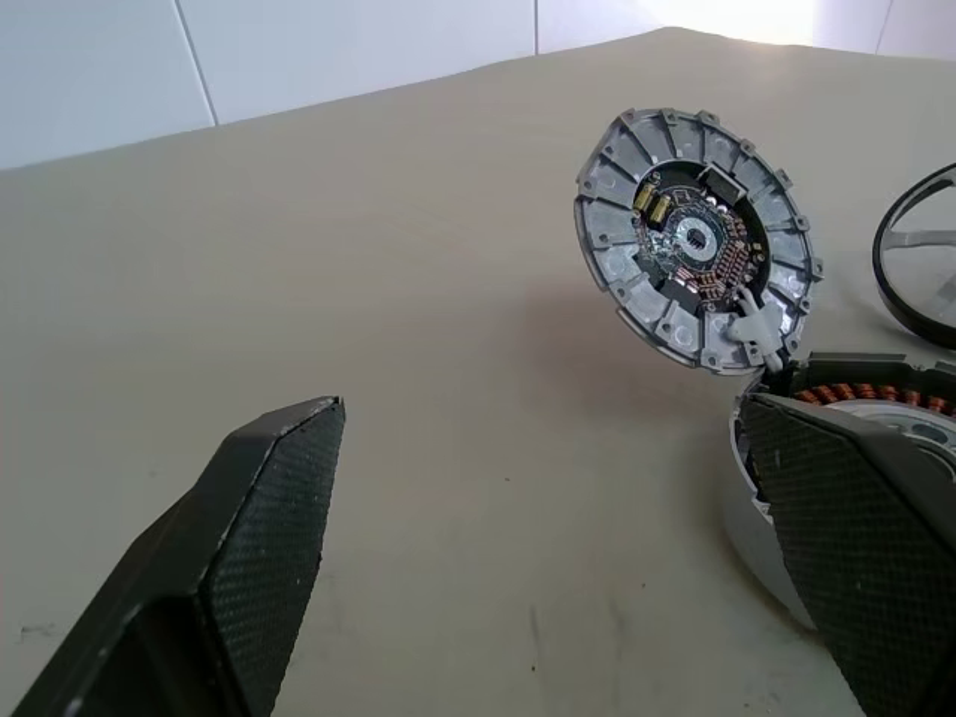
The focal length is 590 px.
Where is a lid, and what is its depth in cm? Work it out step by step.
Pixel: (692, 230)
Endpoints: (589, 159), (804, 321)
Size in the image = sqrt((804 - 589)^2 + (321 - 159)^2) = 269 px
True size ≈ 8.1 cm
Depth = focal length * true size / size in the image = 590 * 8.1 / 269 = 17.8 cm
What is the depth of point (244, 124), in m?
0.54
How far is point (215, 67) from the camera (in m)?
0.48
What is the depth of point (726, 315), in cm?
17.2
